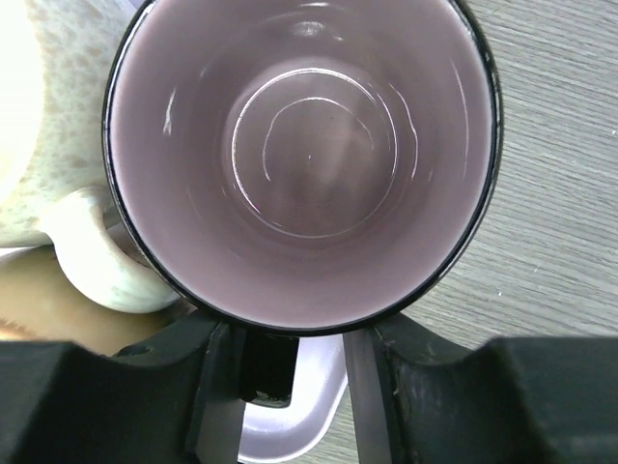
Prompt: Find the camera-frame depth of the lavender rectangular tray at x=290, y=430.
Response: The lavender rectangular tray at x=290, y=430 sits about 193 millimeters away.

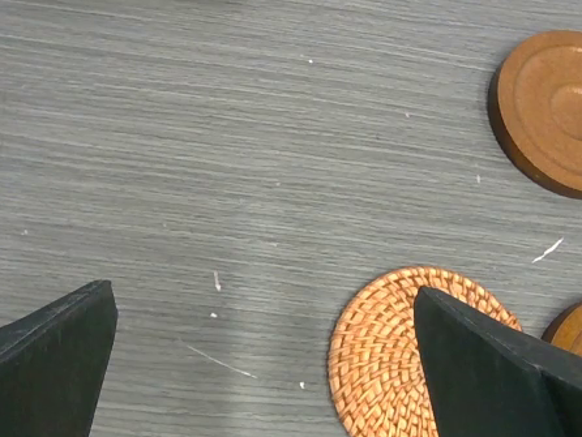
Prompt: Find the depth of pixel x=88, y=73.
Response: Pixel x=88, y=73 sits about 287 millimeters away.

